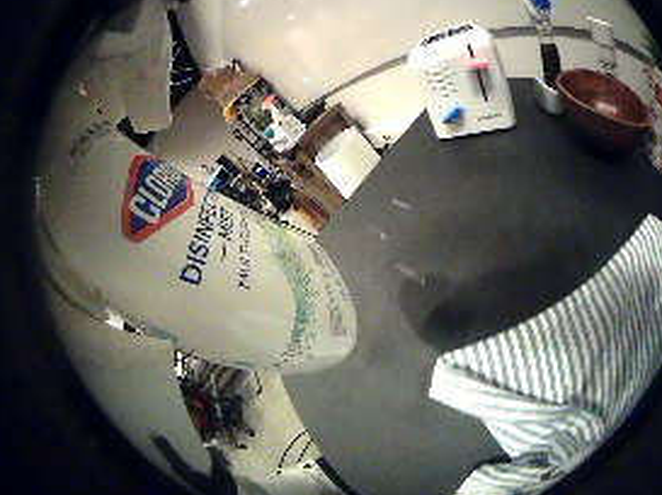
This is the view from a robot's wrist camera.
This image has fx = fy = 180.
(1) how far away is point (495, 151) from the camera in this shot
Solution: 19.4 centimeters
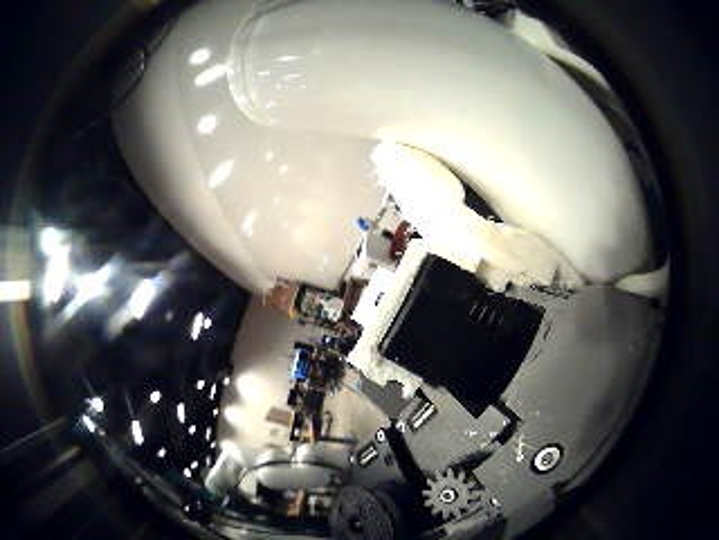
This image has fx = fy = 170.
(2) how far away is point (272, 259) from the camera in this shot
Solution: 209.7 centimeters
